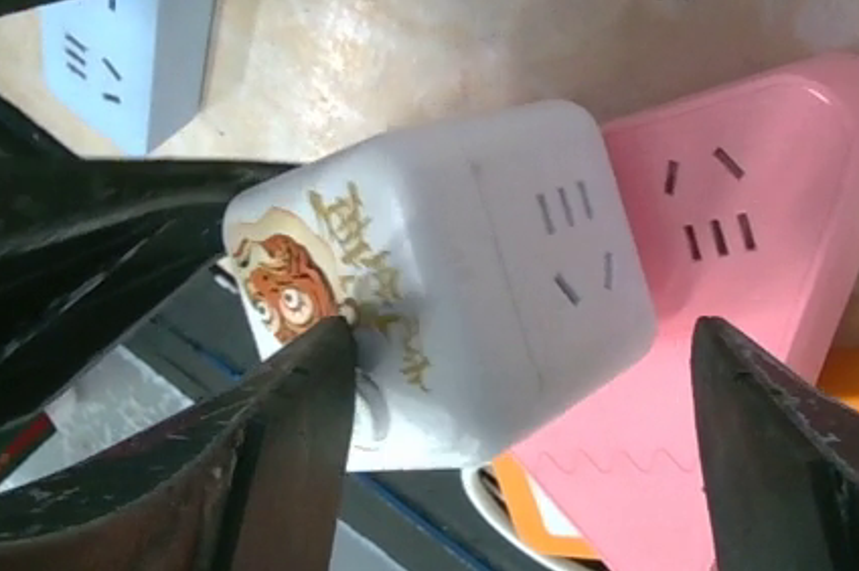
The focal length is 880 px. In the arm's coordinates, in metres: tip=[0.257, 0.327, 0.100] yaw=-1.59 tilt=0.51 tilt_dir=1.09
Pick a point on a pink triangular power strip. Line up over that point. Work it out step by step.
Pink triangular power strip: at (744, 243)
Spot straight below the gripper: (526, 329)
Gap right in the picture: about 0.026 m
Gap up in the picture: about -0.004 m
Picture right, in the arm's axes = (cos(yaw), sin(yaw)) = (cos(-1.59), sin(-1.59)) = (-0.019, -1.000)
Picture up, in the arm's axes = (-sin(yaw), cos(yaw)) = (1.000, -0.019)
Move = gap right * picture right + gap up * picture up = 0.026 * (-0.019, -1.000) + (-0.004) * (1.000, -0.019) = (-0.004, -0.026) m
Goal = tip + move = (0.257, 0.327) + (-0.004, -0.026) = (0.253, 0.301) m
Length of the move = sqrt((-0.004)^2 + (-0.026)^2) = 0.026 m
Lined up before moving (within 0.02 m)? 0.026 >= 0.02, so no
